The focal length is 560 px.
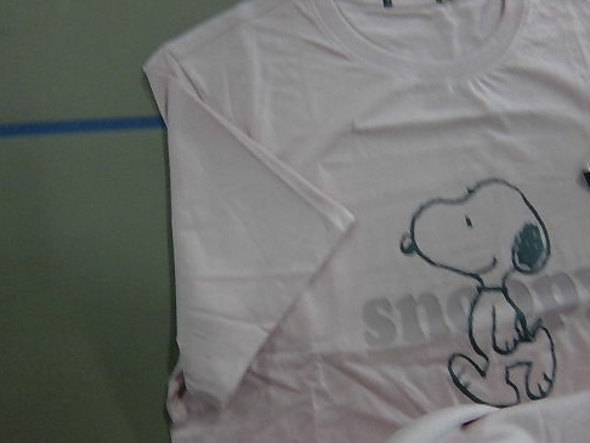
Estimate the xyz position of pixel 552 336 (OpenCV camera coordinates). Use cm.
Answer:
(20.0, 8.9, 43.1)

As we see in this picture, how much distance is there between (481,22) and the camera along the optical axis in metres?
0.491

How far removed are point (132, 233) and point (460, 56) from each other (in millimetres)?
304

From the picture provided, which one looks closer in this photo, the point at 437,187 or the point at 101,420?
the point at 101,420

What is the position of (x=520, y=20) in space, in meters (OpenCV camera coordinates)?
(0.195, -0.175, 0.495)

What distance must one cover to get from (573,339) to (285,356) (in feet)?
0.738

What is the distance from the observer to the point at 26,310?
40.1 centimetres

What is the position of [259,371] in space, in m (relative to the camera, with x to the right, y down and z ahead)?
(-0.026, 0.109, 0.405)

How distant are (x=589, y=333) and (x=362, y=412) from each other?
191mm

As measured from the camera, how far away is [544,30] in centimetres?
49.5

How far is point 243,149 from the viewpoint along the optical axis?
1.449 ft

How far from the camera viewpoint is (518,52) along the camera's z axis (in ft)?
1.597

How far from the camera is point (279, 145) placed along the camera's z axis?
17.55 inches

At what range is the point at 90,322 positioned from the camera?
0.403 m

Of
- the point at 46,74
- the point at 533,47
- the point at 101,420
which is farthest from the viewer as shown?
the point at 533,47

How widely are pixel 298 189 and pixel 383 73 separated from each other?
12.4cm

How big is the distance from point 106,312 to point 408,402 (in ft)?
0.753

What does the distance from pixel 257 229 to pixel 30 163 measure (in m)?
0.175

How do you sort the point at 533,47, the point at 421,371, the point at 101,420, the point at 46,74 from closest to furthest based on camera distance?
the point at 101,420, the point at 421,371, the point at 46,74, the point at 533,47

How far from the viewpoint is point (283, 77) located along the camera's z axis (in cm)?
46.0

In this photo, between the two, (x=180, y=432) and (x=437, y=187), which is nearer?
(x=180, y=432)

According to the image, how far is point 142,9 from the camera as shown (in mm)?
463

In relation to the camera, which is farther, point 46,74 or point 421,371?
point 46,74
